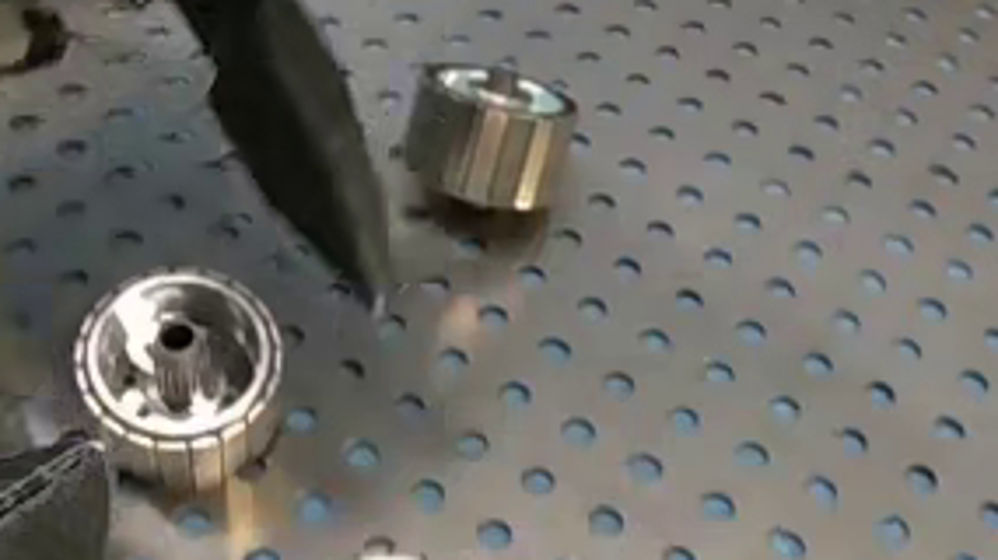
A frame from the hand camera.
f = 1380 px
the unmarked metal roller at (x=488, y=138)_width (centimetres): 3
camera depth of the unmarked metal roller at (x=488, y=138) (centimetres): 29
